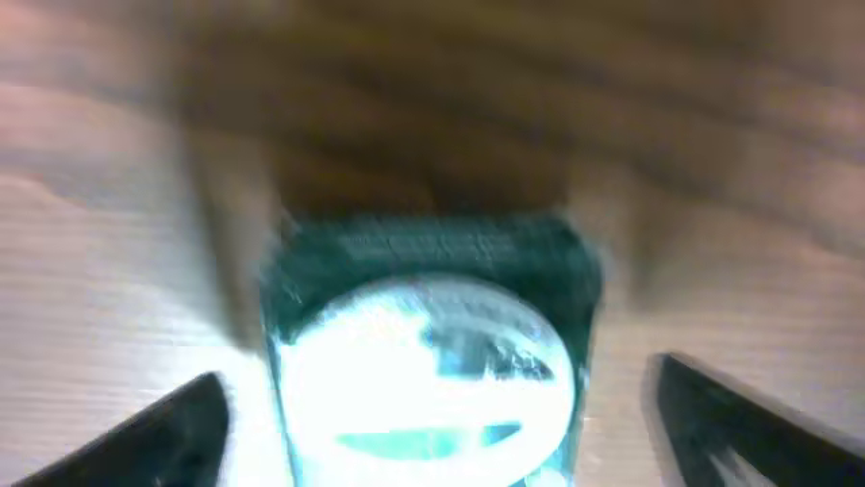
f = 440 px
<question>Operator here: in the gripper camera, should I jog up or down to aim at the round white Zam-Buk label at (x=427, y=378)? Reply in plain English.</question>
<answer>In the camera picture, the vertical way to aim at the round white Zam-Buk label at (x=427, y=378) is up.</answer>
